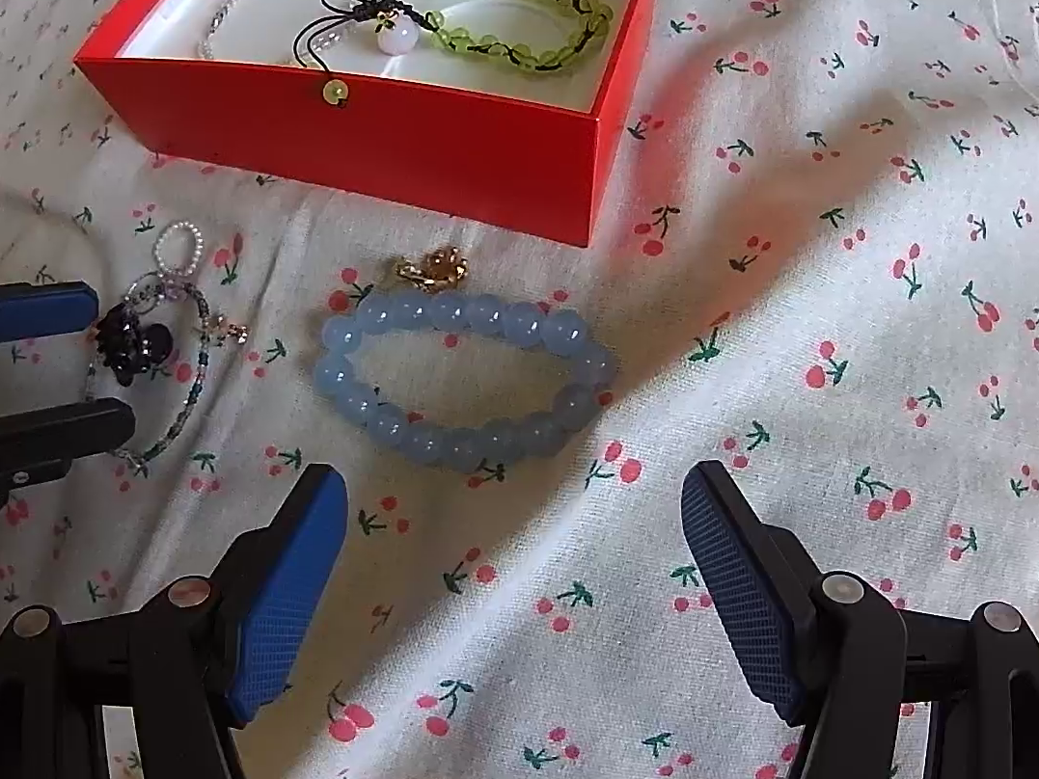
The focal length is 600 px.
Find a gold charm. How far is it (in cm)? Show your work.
Location: (441, 273)
Opposite edges: (402, 280), (466, 262)
Apparent size = √((466 - 402)² + (280 - 262)²) = 66 px
True size ≈ 1.9 cm
Depth = focal length · true size / apparent size = 600 · 1.9 / 66 = 17.3 cm
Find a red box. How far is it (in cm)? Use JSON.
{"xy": [462, 151], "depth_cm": 14.2}
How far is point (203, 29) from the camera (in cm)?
17.2
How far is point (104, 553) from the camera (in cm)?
14.4
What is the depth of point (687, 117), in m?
0.180
